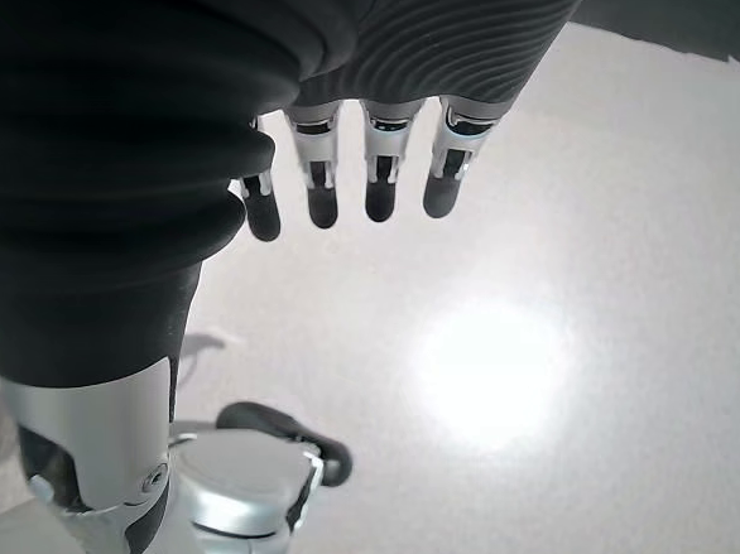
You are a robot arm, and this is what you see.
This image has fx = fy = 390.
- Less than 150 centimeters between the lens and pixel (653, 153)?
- yes
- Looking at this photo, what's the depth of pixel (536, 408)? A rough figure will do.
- 59 centimeters
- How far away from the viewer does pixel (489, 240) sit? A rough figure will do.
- 63 centimeters
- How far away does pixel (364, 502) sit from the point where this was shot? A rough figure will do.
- 58 centimeters
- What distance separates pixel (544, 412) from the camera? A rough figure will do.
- 59 centimeters
